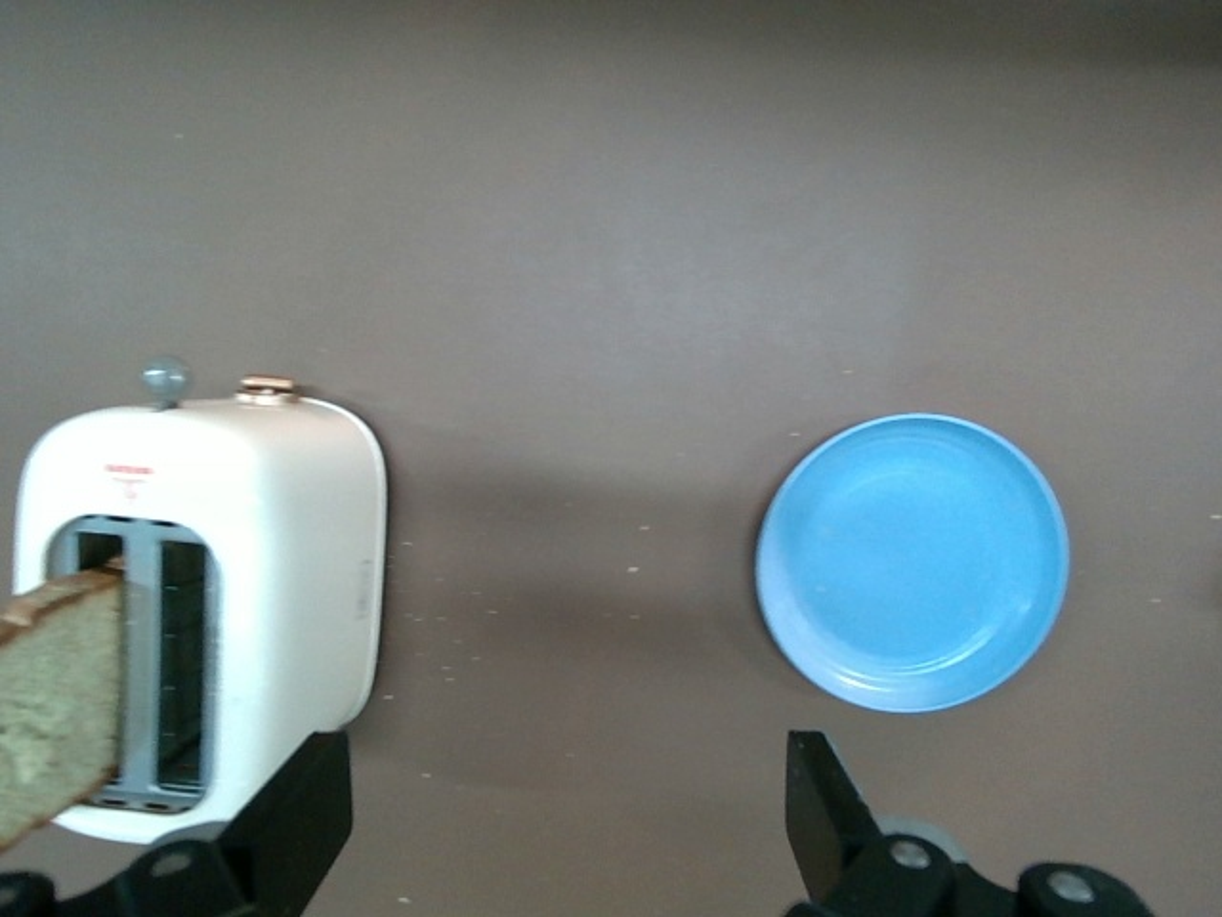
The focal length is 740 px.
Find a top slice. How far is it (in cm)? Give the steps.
Pixel: (56, 709)
Endpoints: (62, 579), (62, 809)
Span in the image = 809 − 579 = 230 px
Real span ≈ 10.8 cm
Depth = focal length × real span ÷ span in the image = 740 × 10.8 ÷ 230 = 34.7 cm
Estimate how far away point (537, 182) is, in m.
0.48
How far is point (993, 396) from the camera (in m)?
0.49
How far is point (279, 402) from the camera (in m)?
0.46
